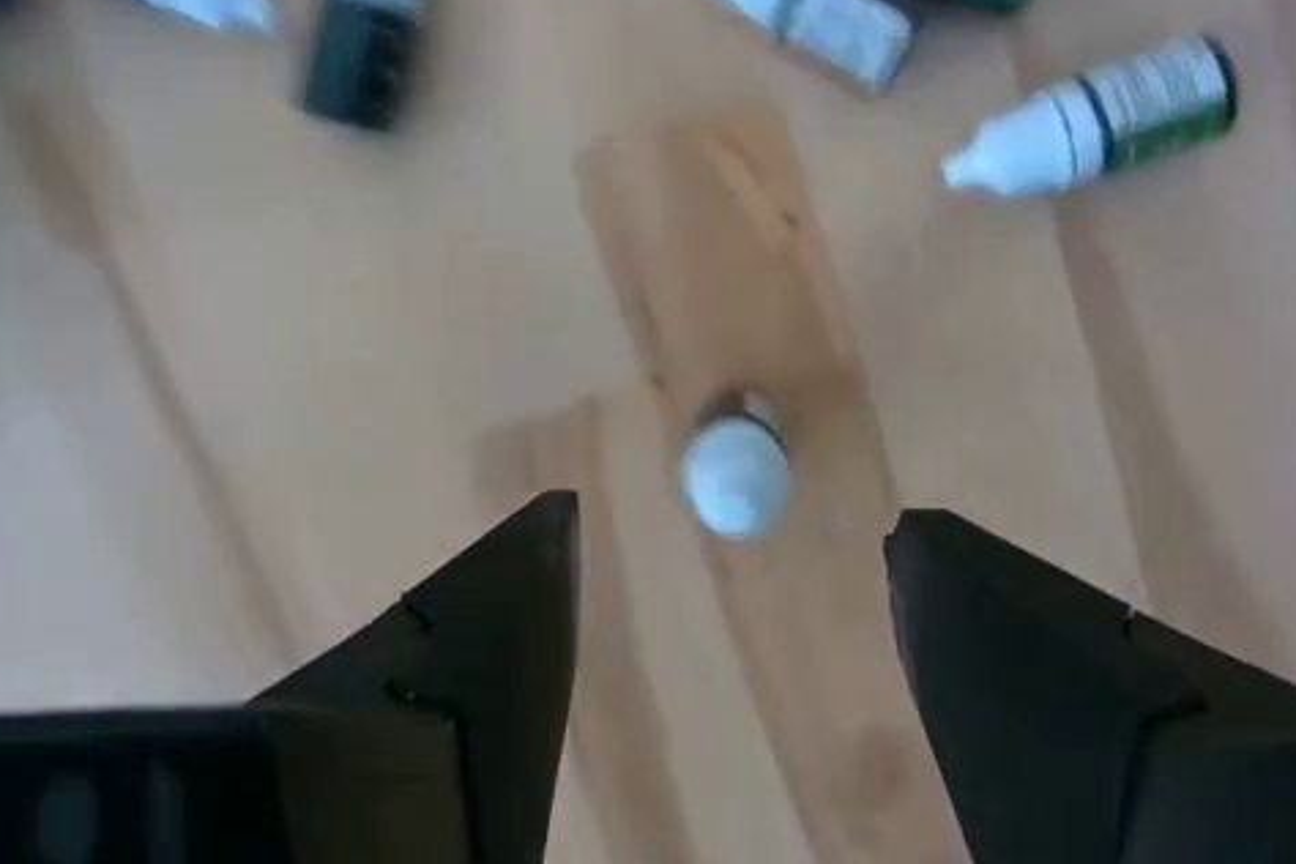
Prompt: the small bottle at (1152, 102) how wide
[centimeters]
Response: about 1.8cm

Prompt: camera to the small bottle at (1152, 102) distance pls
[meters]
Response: about 0.150m

